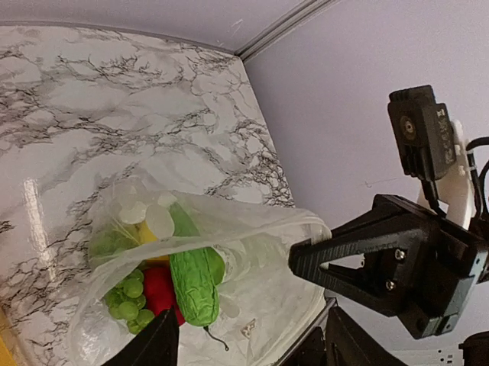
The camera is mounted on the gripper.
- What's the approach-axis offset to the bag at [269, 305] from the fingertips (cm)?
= 26.6
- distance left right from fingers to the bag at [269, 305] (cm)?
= 3.7 to the right
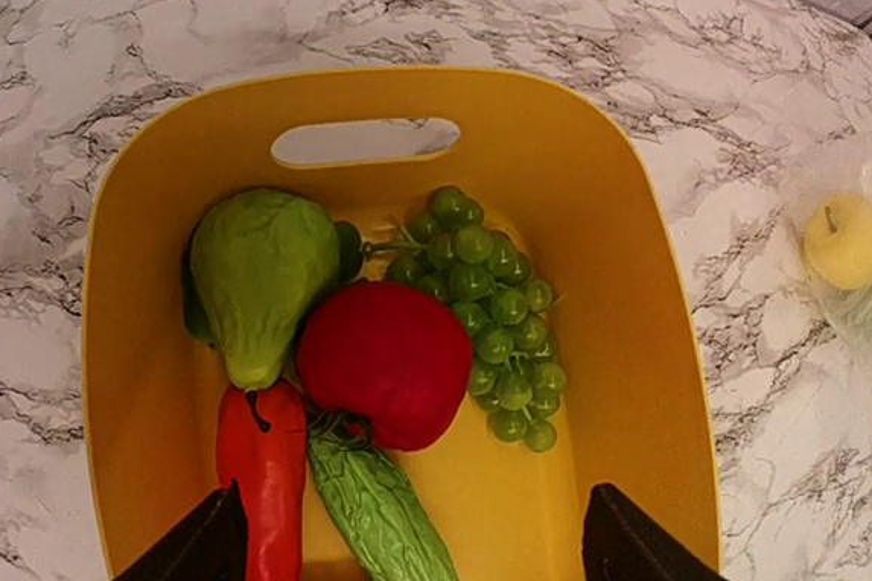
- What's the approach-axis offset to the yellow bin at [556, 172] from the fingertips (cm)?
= 16.3
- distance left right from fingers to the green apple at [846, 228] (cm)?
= 32.2 to the right
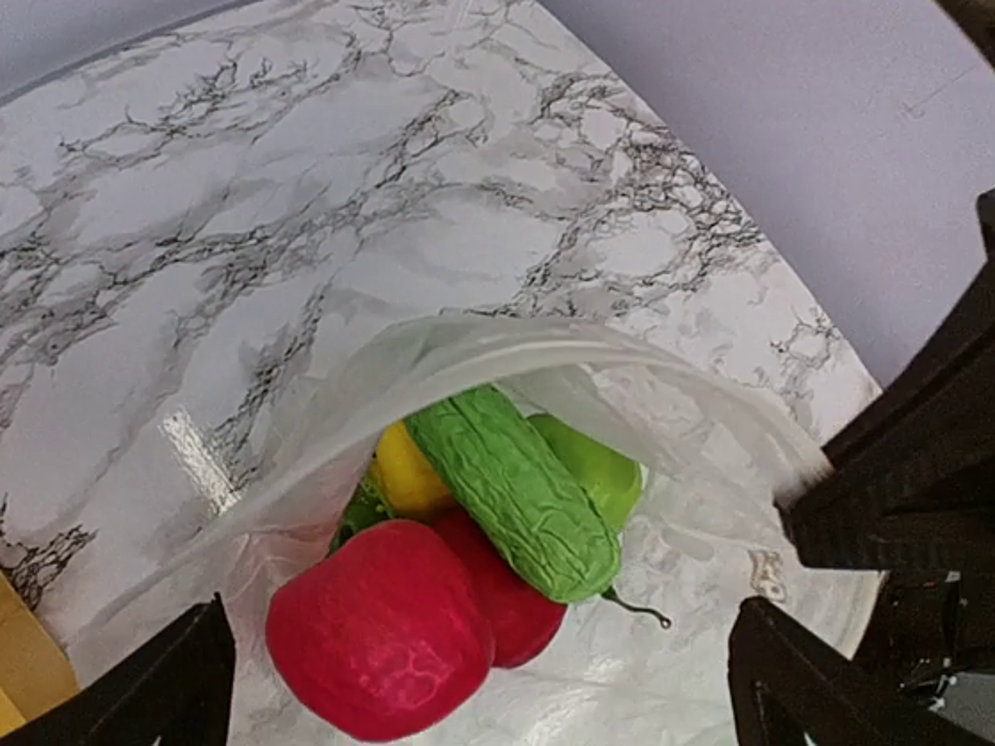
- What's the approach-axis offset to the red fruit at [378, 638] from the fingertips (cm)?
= 4.7
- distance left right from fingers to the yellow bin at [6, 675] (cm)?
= 16.4 to the left
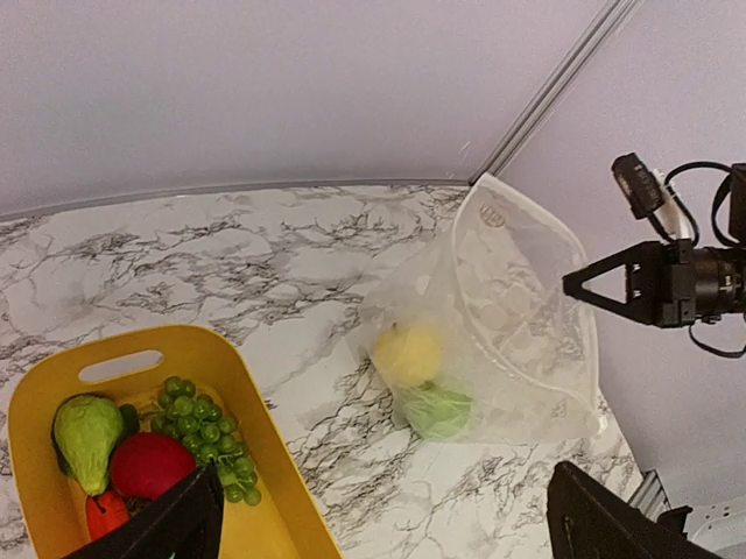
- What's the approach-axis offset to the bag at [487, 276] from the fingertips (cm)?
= 24.0
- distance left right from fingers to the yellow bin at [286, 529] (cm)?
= 9.2 to the left
